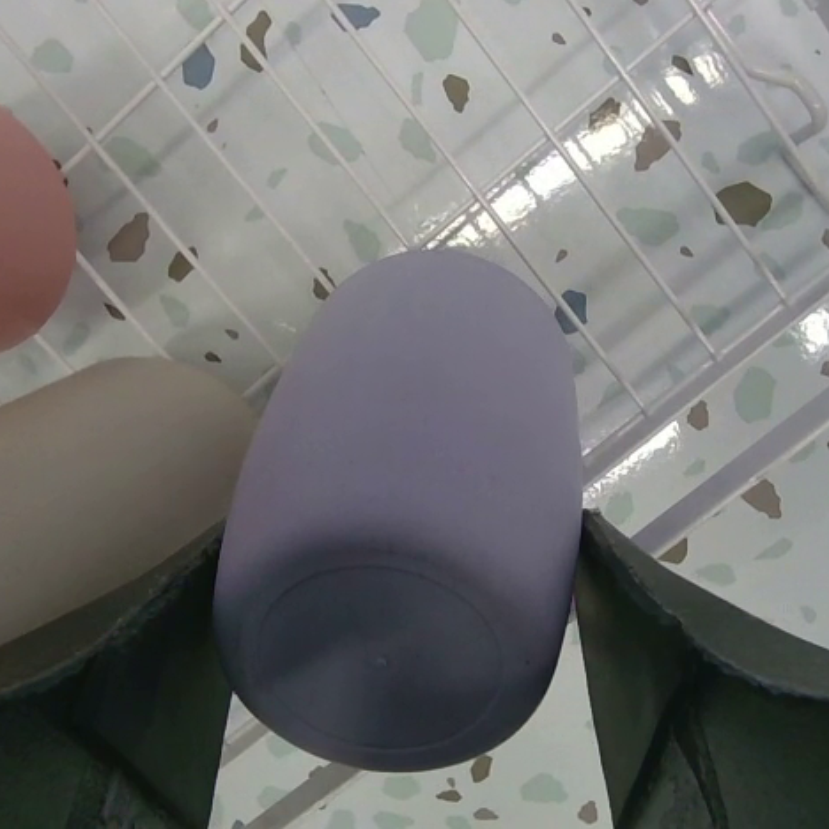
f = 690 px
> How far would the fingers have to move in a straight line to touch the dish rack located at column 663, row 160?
169 mm
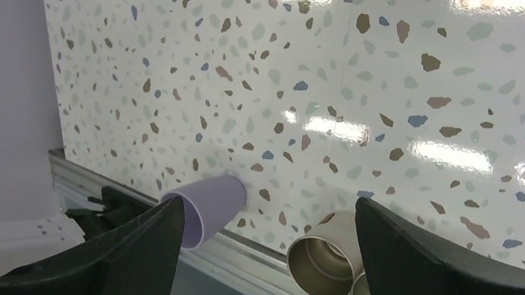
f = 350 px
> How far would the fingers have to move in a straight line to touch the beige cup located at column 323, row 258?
306 mm
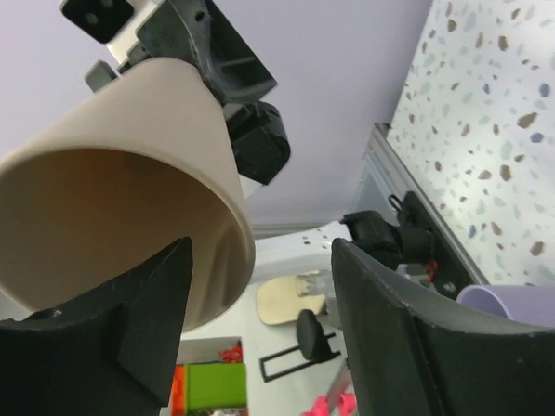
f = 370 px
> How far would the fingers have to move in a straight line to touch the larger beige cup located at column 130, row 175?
81 mm
